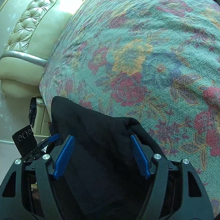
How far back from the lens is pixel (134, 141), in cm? ~10.6 centimeters
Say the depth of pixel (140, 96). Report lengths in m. ~0.138 meters
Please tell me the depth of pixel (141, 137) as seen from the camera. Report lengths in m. ~0.124 meters
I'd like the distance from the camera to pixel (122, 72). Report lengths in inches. ~6.6 inches
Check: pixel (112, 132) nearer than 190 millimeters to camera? yep
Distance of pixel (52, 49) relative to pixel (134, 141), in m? ~1.012 meters
